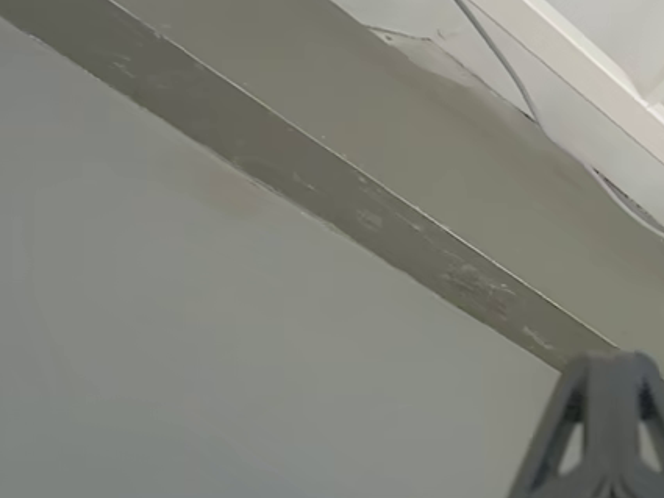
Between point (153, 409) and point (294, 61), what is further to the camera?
point (294, 61)

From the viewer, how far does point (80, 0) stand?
746mm

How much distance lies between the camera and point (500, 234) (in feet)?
2.68

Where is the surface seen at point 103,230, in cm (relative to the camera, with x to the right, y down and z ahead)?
(-16.9, -1.2, 68.1)

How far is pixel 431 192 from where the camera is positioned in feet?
2.62

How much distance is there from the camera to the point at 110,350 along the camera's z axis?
0.61 metres

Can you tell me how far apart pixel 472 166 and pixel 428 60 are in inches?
6.97

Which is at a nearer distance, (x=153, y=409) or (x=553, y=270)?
(x=153, y=409)

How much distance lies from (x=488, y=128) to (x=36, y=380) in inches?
22.92

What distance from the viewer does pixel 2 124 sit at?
0.70 meters

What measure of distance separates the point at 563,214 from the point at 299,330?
0.39m

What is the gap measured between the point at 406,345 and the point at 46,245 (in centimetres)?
30.3

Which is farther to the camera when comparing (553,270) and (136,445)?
(553,270)

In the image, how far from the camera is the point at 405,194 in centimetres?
77.5

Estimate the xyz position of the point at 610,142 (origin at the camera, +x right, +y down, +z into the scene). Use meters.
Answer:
(0.369, -0.151, 1.012)

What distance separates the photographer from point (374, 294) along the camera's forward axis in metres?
0.78

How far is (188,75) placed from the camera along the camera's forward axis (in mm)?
755

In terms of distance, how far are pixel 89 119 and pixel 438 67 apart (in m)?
0.42

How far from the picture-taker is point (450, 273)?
2.618ft

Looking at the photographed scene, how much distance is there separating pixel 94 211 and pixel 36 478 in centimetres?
22.9

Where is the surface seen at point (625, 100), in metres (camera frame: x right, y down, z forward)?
(0.295, -0.159, 0.765)
